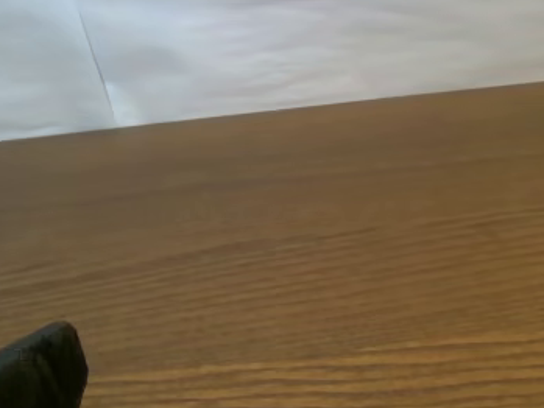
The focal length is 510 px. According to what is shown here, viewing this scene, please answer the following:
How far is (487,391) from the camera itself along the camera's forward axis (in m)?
0.27

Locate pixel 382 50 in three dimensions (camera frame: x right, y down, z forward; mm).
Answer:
(131, -181, 589)

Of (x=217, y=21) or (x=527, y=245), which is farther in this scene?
(x=217, y=21)

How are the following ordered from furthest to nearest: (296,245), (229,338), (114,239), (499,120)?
(499,120)
(114,239)
(296,245)
(229,338)

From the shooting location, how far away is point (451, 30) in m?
0.57

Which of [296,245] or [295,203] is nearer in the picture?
[296,245]

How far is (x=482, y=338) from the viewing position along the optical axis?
30.0 centimetres

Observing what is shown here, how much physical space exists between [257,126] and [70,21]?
23.6cm

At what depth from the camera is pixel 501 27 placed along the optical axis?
22.29 inches

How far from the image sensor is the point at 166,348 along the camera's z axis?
0.34 meters

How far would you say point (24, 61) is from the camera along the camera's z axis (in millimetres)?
616

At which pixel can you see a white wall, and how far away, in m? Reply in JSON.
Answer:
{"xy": [373, 5], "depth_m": 0.561}

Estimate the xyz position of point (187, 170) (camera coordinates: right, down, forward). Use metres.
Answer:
(-0.085, -0.035, 0.536)

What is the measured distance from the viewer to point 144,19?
58.1 centimetres

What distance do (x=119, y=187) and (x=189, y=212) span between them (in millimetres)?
100

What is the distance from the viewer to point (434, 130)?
53.5 centimetres

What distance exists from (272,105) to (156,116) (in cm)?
14.3

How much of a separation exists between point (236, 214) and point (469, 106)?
30.8 centimetres
